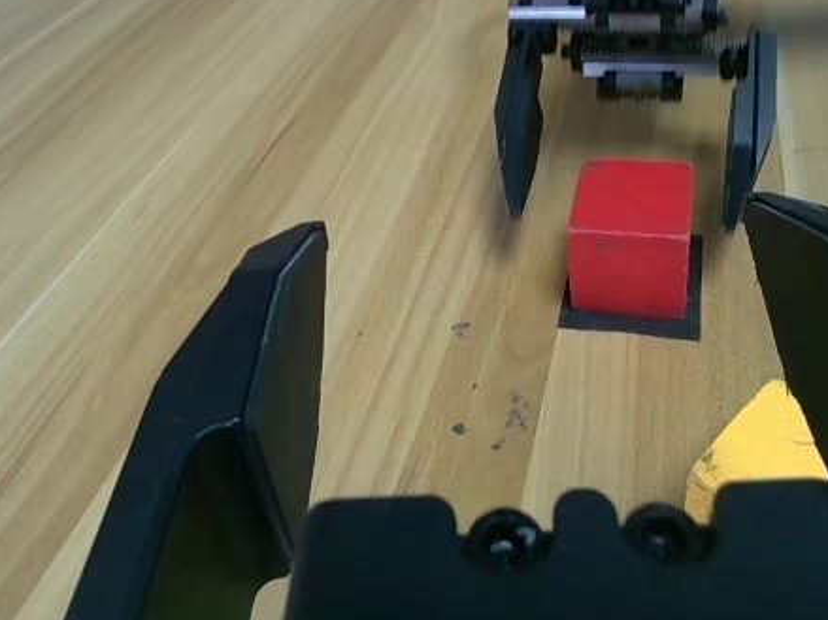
- Need to know how long the red block is before moving on. Tell me briefly.
- close to 5.5 centimeters
- Can I get the width of the red block? Tell me briefly.
- 3.9 centimeters wide.
- Give the depth of the red block relative to the camera. Tell me briefly.
- It's 24.2 centimeters away.
